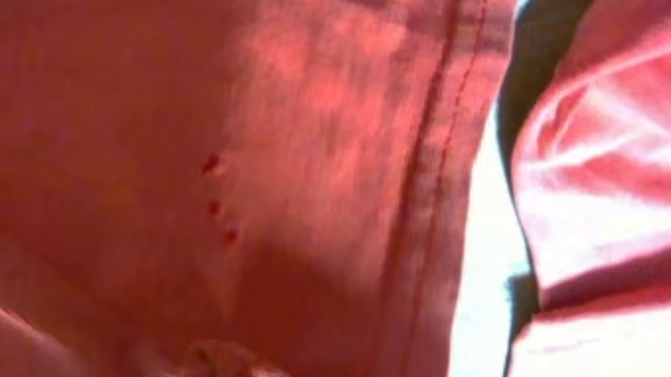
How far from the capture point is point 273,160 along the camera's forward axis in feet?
0.633

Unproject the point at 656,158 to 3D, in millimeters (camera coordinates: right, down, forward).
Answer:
(102, -10, 229)

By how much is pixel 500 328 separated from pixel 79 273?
178 millimetres

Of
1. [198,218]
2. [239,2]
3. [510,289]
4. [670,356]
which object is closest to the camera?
[239,2]

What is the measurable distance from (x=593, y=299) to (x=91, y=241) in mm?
193

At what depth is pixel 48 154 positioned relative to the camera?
185mm

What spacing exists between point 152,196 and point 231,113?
37 millimetres

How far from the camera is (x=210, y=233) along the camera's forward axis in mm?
199

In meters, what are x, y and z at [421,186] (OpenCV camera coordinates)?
(0.025, -0.001, 0.203)

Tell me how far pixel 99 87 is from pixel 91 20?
2.0cm

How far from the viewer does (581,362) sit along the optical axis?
30.1 cm

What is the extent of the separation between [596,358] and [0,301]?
0.247 meters

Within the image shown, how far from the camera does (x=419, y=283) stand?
0.213m

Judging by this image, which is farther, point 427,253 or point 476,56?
point 427,253

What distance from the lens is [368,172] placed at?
0.198m

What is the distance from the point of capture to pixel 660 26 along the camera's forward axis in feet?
0.594

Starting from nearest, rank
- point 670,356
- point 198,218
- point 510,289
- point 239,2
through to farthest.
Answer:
1. point 239,2
2. point 198,218
3. point 510,289
4. point 670,356

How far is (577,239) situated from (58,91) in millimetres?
188

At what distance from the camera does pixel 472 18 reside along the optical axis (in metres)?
0.182

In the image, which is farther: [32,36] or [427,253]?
[427,253]

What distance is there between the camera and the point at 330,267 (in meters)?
0.207

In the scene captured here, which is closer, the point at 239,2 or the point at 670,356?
the point at 239,2

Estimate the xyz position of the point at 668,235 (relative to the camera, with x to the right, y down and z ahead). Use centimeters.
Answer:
(11.7, 1.7, 25.4)
